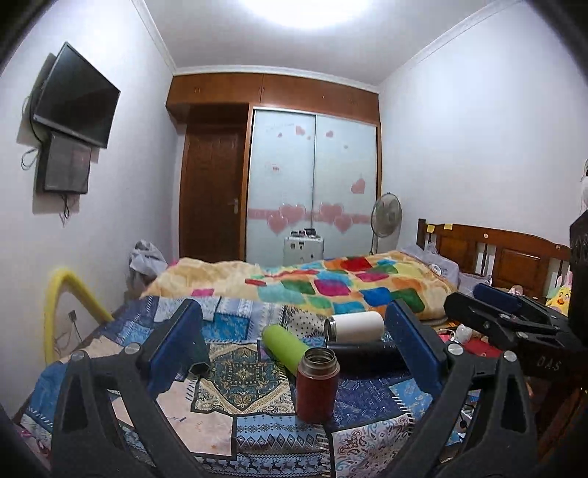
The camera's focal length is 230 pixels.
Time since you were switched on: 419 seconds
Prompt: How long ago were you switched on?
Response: 419 seconds ago

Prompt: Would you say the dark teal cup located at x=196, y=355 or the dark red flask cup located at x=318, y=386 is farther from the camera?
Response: The dark teal cup.

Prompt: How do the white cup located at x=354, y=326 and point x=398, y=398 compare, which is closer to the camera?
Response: Point x=398, y=398.

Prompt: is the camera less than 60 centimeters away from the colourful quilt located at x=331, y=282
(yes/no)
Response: No.

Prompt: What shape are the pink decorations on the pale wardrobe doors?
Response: They are shaped like hearts.

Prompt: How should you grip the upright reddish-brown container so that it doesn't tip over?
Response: Gently, around its sides

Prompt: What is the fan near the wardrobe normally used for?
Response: It is used to move air and keep people cool.

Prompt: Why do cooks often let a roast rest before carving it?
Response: Resting helps the meat hold on to its juices when it is cut.

